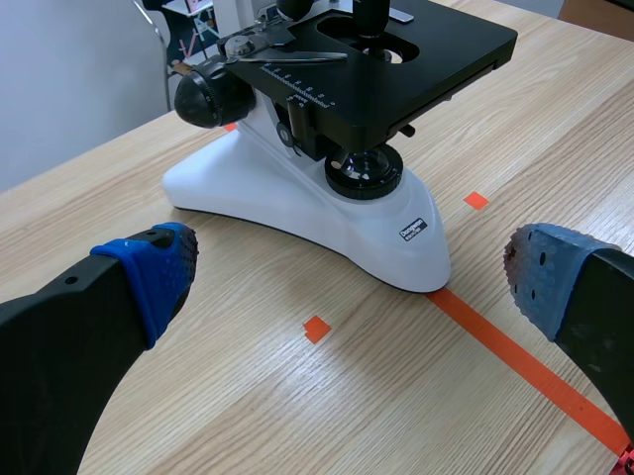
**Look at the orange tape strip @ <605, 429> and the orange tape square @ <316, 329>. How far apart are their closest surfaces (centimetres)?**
9.0 cm

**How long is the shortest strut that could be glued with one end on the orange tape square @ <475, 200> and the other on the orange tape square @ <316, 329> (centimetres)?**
19.6 cm

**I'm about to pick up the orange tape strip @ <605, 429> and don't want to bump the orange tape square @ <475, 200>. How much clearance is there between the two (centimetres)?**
10.6 cm

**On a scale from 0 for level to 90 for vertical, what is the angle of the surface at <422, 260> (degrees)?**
55 deg

